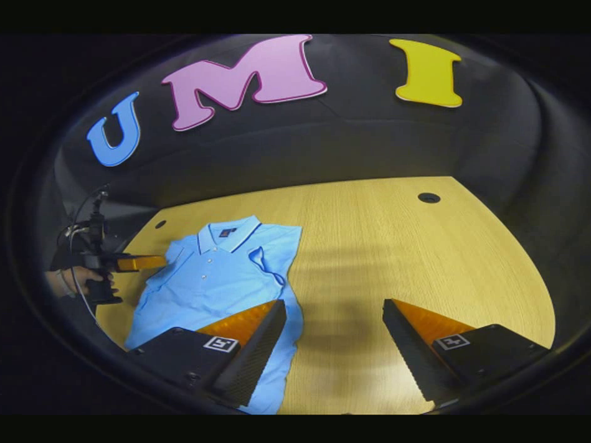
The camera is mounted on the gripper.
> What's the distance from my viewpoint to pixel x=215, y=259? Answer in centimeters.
37.7 cm
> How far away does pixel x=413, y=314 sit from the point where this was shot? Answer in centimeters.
9.2 cm
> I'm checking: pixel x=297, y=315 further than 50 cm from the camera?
nope
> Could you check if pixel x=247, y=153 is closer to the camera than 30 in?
yep
